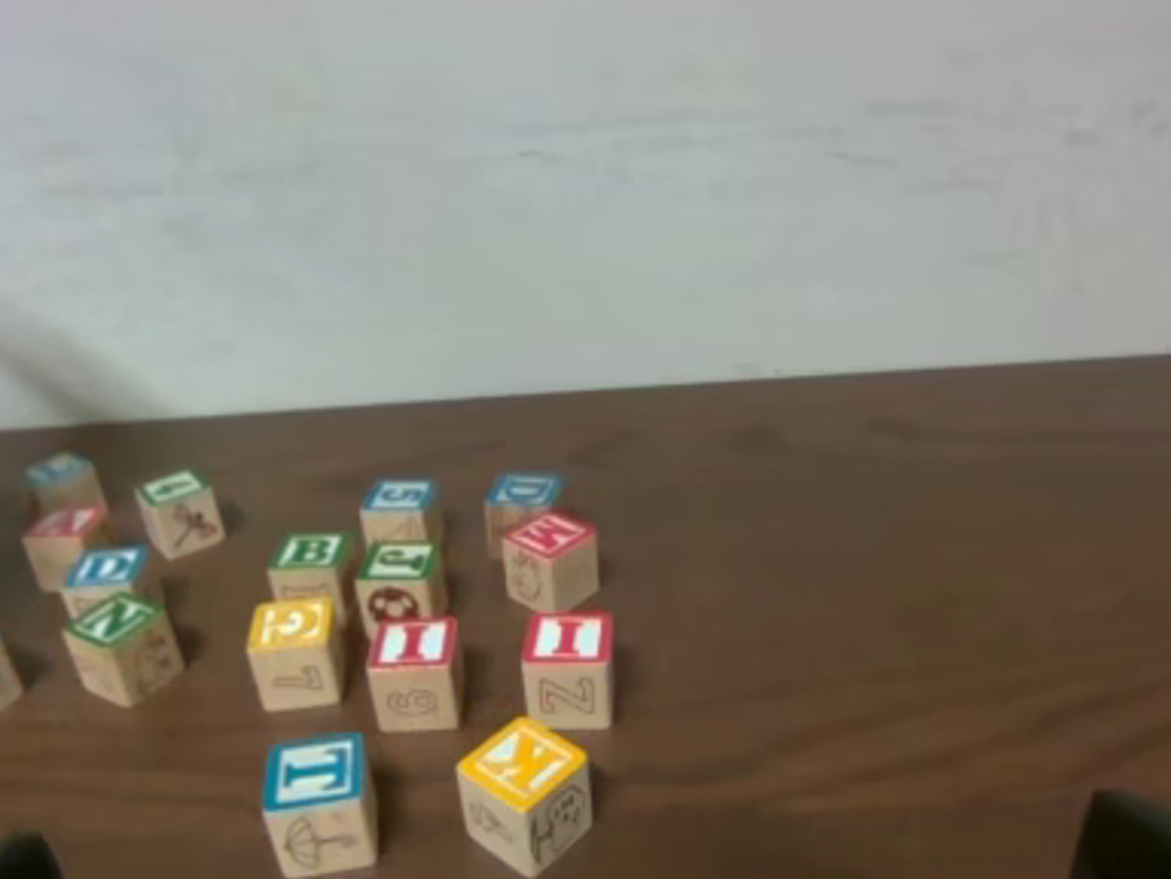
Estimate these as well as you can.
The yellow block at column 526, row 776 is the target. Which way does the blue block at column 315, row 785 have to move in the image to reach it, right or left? right
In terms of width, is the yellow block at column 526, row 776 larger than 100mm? no
